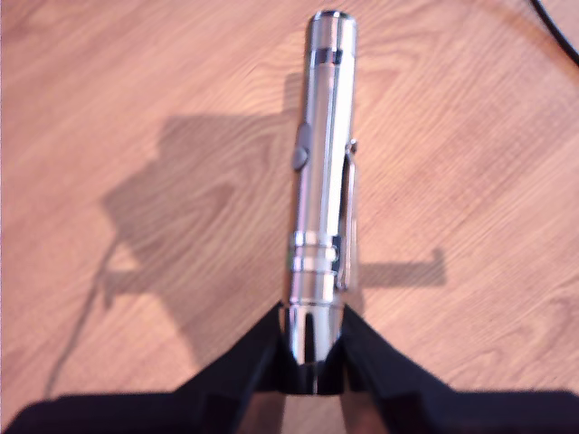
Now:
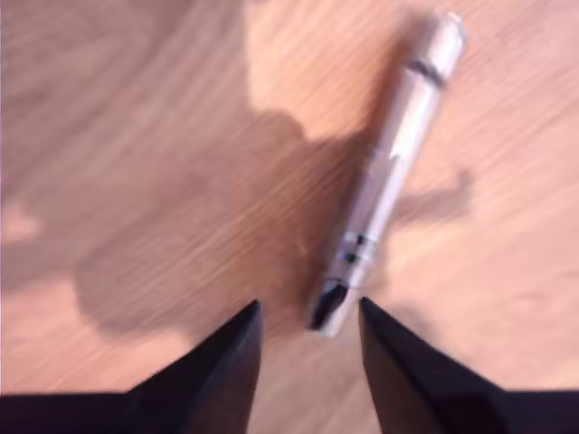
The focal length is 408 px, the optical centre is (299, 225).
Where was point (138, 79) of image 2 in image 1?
[206, 221]
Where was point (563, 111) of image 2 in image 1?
[465, 215]
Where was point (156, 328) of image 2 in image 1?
hidden
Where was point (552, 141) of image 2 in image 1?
[462, 234]
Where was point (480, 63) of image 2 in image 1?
[401, 193]
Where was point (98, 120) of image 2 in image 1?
[183, 245]
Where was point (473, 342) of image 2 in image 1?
hidden
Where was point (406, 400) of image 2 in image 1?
on the gripper
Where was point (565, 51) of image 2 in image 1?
[456, 180]
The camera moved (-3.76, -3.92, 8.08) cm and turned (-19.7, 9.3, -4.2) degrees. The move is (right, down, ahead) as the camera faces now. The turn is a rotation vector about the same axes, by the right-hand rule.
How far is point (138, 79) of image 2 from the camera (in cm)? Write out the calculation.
In image 1: (206, 221)
Lens distortion: small
Corrected for the turn = (206, 221) rotated by (19.7, -9.3, 4.2) degrees = (129, 59)
Parallax in y = 59 - 79 = -20 px
Pixels from centre = 59 - 225 = -166 px
Depth = (focal length * move down - pixels from centre * move ahead) / parallax = (408 * (-3.92) - (-166) * 8.08) / (-20) = (-1599.36 - (-1341.28)) / (-20) = -258.08 / (-20) = 12.9 cm
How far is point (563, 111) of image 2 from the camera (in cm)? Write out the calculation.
In image 1: (465, 215)
Lens distortion: small
Corrected for the turn = (465, 215) rotated by (19.7, -9.3, 4.2) degrees = (405, 82)
Parallax in x = 405 - 563 = -158 px
Pixels from centre = 405 - 299 = 106 px
Depth = (focal length * move right - pixels from centre * move ahead) / parallax = (408 * (-3.76) - 106 * 8.08) / (-158) = (-1534.08 - 856.48) / (-158) = -2390.56 / (-158) = 15.1 cm
